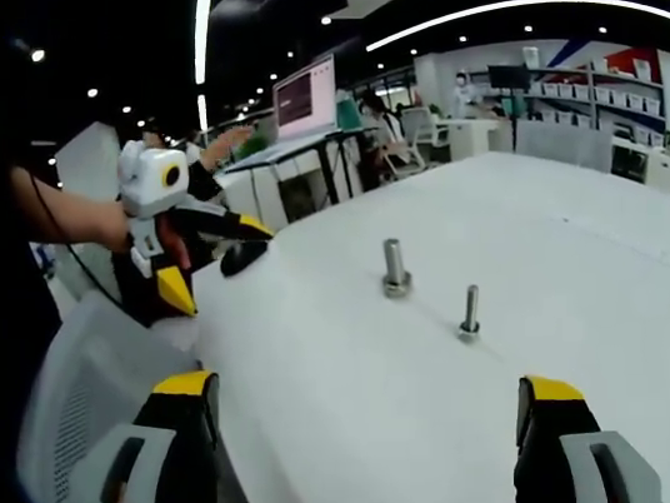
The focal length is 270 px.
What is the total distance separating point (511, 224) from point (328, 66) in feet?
2.218

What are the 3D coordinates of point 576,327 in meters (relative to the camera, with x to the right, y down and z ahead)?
(0.239, 0.073, 0.173)

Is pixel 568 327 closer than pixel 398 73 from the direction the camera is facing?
Yes

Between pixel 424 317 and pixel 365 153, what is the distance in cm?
219.6

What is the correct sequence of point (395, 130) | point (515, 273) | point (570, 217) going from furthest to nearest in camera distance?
point (395, 130), point (570, 217), point (515, 273)

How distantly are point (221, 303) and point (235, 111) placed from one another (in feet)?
17.431

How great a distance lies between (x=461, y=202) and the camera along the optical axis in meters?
0.508

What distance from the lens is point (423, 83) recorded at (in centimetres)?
398.0

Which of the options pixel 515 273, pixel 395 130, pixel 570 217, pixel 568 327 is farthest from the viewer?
pixel 395 130

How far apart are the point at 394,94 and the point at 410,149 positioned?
323.6 cm

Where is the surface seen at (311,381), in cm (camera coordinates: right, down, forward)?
(-2.3, 11.9, 22.4)

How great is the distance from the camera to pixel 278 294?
0.366m

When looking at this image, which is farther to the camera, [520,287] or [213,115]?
[213,115]

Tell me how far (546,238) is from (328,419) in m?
0.394

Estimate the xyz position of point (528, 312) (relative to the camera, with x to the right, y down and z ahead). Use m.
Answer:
(0.199, 0.061, 0.217)

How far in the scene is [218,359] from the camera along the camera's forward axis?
274 mm

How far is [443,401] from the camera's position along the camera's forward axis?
0.171 m

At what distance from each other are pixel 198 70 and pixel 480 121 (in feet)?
14.379

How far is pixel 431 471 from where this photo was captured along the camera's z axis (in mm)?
124

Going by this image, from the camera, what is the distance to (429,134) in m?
2.845

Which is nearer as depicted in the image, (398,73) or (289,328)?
(289,328)

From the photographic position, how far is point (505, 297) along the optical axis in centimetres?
24.6

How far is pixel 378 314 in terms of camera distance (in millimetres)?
283
